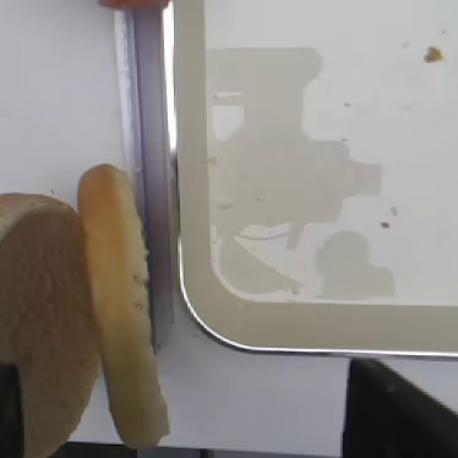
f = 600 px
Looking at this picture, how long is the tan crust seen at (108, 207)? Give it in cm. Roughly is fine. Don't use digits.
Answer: eight centimetres
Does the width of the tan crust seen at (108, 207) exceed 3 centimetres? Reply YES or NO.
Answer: NO
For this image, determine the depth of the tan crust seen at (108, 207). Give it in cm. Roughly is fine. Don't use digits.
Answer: seventeen centimetres
